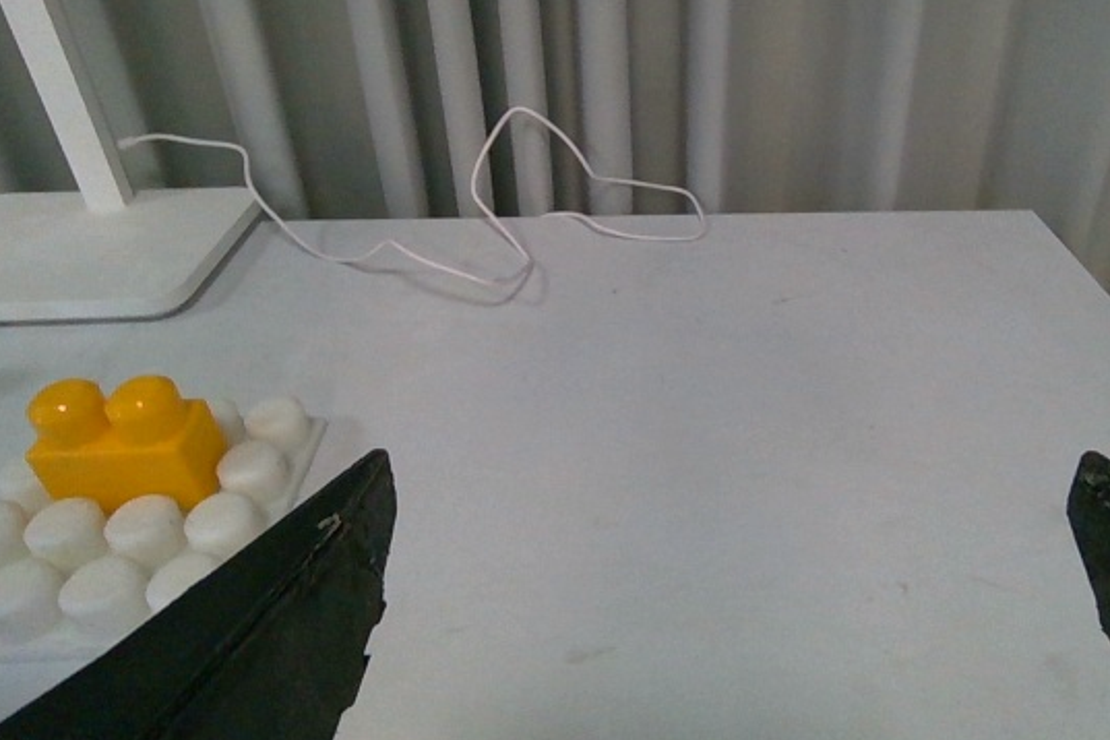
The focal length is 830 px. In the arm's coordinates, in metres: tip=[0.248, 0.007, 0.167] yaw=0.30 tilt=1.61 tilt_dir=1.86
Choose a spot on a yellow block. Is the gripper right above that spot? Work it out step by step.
Yellow block: at (122, 437)
Going straight down, the gripper lands: below the image
Offset right in the image ≈ -0.220 m
Offset up in the image ≈ 0.180 m
Image right, in the arm's axes = (cos(yaw), sin(yaw)) = (cos(0.30), sin(0.30)) = (0.955, 0.296)
Image up, in the arm's axes = (-sin(yaw), cos(yaw)) = (-0.296, 0.955)
Move = offset right × image right + offset up × image up = -0.220 × (0.955, 0.296) + 0.180 × (-0.296, 0.955) = (-0.263, 0.107) m
New position = tip + move = (0.248, 0.007) + (-0.263, 0.107) = (-0.015, 0.114) m
Length of the move = √((-0.263)² + 0.107²) = 0.284 m
Lined up (within 0.02 m)? 0.284 ≥ 0.02, so no
